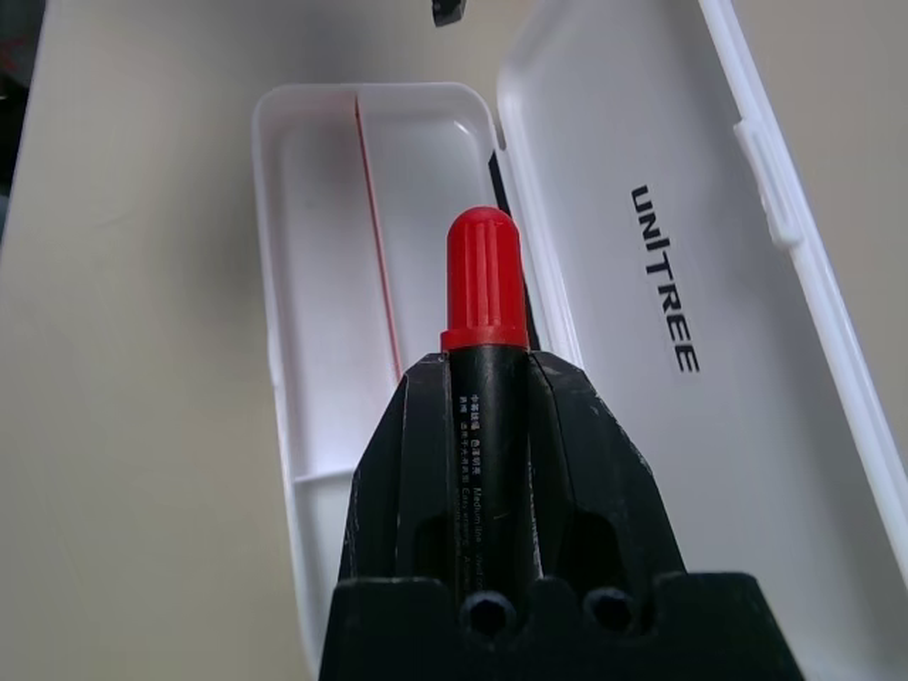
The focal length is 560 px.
How broad is the red cap near (x=485, y=277) (centimeters)? Reply in plain English.
To grasp the red cap near (x=485, y=277), the gripper must open about 1.7 centimeters.
